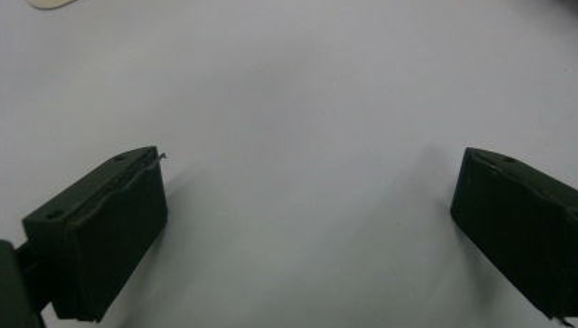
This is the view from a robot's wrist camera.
Please give distance of pixel (146, 241) from pixel (473, 140). I need it in centimeters.
Answer:
11.1 cm
Say the depth of pixel (335, 209). I need it in centimeters.
Answer:
9.8 cm
Along the viewing direction, how far away is pixel (14, 86)? I need it in centimeters.
Answer:
11.4 cm
